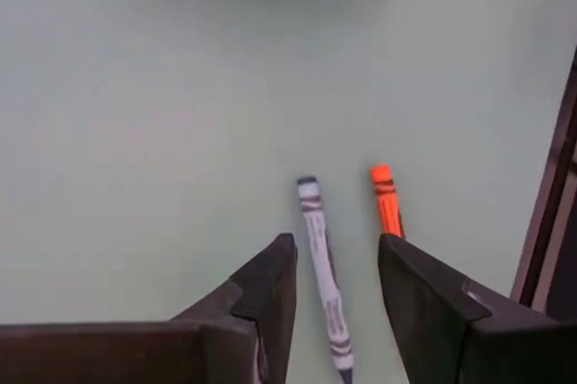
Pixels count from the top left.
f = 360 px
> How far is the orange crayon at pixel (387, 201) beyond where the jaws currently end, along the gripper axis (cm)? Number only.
5.1
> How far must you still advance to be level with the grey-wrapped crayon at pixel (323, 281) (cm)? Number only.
4.1
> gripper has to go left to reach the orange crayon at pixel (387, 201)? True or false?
false
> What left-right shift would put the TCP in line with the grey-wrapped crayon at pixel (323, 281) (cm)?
0.2 to the left
